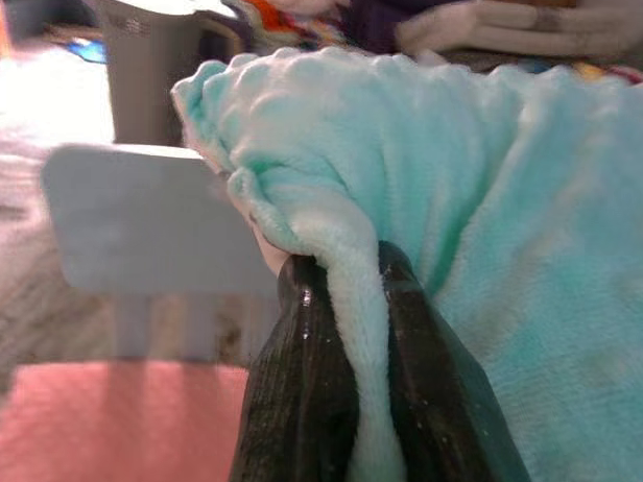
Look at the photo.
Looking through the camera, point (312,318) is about 6 cm away.
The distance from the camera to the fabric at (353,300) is 7 cm.
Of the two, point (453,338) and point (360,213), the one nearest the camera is point (453,338).
